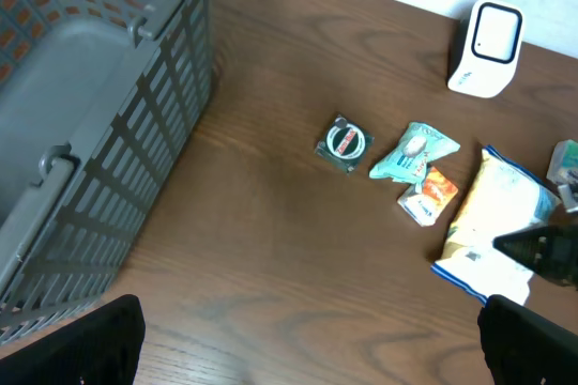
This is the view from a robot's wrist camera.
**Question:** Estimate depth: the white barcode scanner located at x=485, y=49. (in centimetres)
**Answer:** 51.8

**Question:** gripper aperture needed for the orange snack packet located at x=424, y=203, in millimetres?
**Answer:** 51

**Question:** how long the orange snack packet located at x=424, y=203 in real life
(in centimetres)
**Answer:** 7.4

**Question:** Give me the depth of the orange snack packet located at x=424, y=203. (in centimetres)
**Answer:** 48.1

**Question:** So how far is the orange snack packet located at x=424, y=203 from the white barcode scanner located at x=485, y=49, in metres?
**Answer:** 0.256

